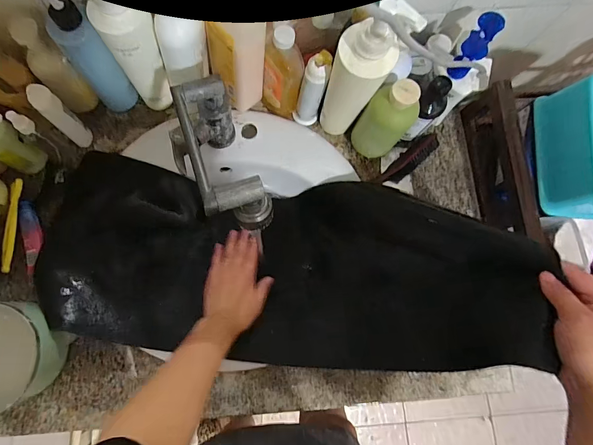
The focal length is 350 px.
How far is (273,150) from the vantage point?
63.1 cm

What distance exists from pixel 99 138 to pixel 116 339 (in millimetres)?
345

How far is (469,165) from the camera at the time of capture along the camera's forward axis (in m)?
0.67

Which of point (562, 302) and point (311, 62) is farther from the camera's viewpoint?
point (311, 62)

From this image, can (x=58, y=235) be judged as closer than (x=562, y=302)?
No

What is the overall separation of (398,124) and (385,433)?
3.784 feet

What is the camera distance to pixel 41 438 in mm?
705

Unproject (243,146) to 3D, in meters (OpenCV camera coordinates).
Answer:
(-0.098, -0.136, 0.622)

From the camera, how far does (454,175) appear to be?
668 mm

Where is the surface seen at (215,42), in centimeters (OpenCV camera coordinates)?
(-11.9, -26.1, 49.8)

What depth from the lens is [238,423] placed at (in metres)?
1.06

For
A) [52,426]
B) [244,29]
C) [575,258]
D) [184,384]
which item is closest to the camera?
[184,384]

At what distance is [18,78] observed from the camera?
18.71 inches

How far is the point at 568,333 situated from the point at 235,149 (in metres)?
0.51

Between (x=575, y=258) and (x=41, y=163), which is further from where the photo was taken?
(x=575, y=258)

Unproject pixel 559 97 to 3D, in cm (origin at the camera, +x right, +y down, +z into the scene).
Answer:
(39.2, -18.9, 57.3)

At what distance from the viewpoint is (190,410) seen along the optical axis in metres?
0.38

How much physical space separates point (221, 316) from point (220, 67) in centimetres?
38.0

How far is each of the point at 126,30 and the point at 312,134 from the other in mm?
335

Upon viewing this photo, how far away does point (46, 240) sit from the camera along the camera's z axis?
52.9 centimetres

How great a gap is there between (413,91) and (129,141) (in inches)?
18.36

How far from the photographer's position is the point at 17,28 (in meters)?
0.44

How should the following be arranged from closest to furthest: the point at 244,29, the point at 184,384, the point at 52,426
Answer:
the point at 184,384
the point at 244,29
the point at 52,426
